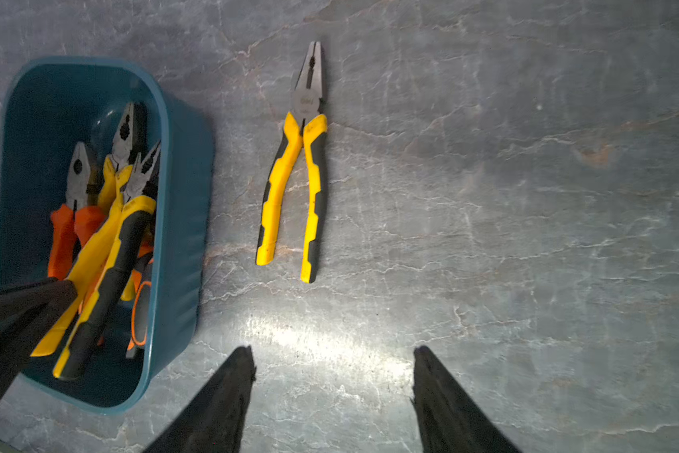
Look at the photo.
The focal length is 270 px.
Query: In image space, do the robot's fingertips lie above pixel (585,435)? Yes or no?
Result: yes
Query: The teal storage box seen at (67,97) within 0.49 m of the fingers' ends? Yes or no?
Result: yes
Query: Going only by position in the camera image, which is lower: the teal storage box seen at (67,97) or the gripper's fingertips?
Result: the gripper's fingertips
